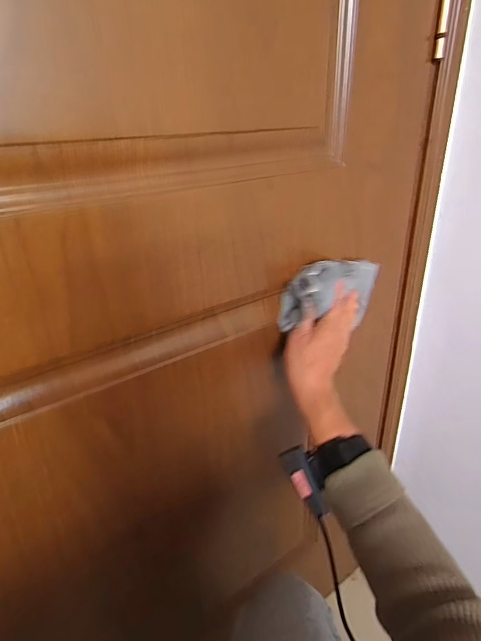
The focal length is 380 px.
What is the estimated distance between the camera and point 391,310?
642 millimetres

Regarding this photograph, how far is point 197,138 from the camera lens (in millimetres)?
332

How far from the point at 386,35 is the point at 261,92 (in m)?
0.20

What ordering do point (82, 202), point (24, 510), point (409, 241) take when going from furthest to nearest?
point (409, 241) → point (24, 510) → point (82, 202)

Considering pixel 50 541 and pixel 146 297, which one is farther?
pixel 50 541

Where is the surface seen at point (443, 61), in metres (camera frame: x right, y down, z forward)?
(0.267, -0.341, 0.469)

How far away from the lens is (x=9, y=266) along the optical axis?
0.28m

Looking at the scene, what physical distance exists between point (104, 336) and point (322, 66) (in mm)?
362

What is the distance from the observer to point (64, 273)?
31.0cm

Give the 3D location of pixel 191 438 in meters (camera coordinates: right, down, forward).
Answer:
(-0.062, 0.144, 0.487)

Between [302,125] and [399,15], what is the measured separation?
0.20 m

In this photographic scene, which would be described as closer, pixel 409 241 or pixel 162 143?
pixel 162 143

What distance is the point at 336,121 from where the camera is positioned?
0.43m

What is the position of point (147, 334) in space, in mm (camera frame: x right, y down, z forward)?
(-98, 12, 396)

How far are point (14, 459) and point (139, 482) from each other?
0.15 m

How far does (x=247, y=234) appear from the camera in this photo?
1.340 feet

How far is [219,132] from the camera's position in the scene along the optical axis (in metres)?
0.34

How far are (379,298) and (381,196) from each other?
0.17m

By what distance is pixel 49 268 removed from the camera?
30.1 cm

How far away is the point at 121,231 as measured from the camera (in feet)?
1.07

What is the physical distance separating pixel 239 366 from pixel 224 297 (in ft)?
0.34

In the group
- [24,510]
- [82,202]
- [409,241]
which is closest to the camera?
[82,202]

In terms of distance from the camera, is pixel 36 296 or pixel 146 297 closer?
pixel 36 296
